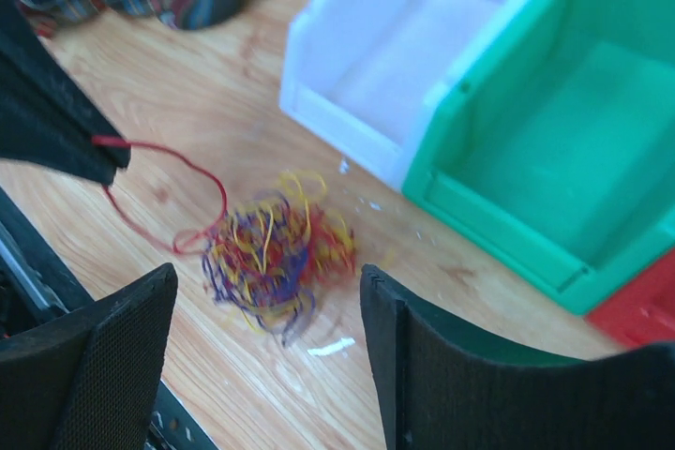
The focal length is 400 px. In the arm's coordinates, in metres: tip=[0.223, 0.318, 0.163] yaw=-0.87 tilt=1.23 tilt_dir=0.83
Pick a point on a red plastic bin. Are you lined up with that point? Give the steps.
Red plastic bin: pixel (640, 316)
Spot straight below the gripper: (353, 317)
Offset right in the image ~ 0.147 m
Offset up in the image ~ -0.010 m
Image right, in the arm's axes = (cos(yaw), sin(yaw)) = (cos(-0.87), sin(-0.87)) = (0.645, -0.764)
Image up, in the arm's axes = (-sin(yaw), cos(yaw)) = (0.764, 0.645)
Move = offset right * image right + offset up * image up = 0.147 * (0.645, -0.764) + (-0.010) * (0.764, 0.645) = (0.087, -0.119) m
Target = tip + move = (0.223, 0.318) + (0.087, -0.119) = (0.310, 0.199) m
Length of the move = sqrt(0.087**2 + (-0.119)**2) = 0.147 m
Lined up (within 0.02 m)? 0.147 >= 0.02, so no
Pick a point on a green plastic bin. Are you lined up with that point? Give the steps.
Green plastic bin: pixel (549, 166)
Spot straight below the gripper: (353, 317)
Offset right in the image ~ 0.137 m
Offset up in the image ~ 0.091 m
Image right, in the arm's axes = (cos(yaw), sin(yaw)) = (cos(-0.87), sin(-0.87)) = (0.645, -0.764)
Image up, in the arm's axes = (-sin(yaw), cos(yaw)) = (0.764, 0.645)
Move = offset right * image right + offset up * image up = 0.137 * (0.645, -0.764) + 0.091 * (0.764, 0.645) = (0.158, -0.046) m
Target = tip + move = (0.223, 0.318) + (0.158, -0.046) = (0.381, 0.272) m
Length of the move = sqrt(0.158**2 + (-0.046)**2) = 0.165 m
Lined up (within 0.02 m)? 0.165 >= 0.02, so no
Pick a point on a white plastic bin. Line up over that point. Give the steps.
White plastic bin: pixel (381, 55)
Spot straight below the gripper: (353, 317)
Offset right in the image ~ 0.037 m
Offset up in the image ~ 0.210 m
Image right, in the arm's axes = (cos(yaw), sin(yaw)) = (cos(-0.87), sin(-0.87)) = (0.645, -0.764)
Image up, in the arm's axes = (-sin(yaw), cos(yaw)) = (0.764, 0.645)
Move = offset right * image right + offset up * image up = 0.037 * (0.645, -0.764) + 0.210 * (0.764, 0.645) = (0.184, 0.107) m
Target = tip + move = (0.223, 0.318) + (0.184, 0.107) = (0.407, 0.425) m
Length of the move = sqrt(0.184**2 + 0.107**2) = 0.213 m
Lined up already (within 0.02 m)? 0.213 >= 0.02, so no
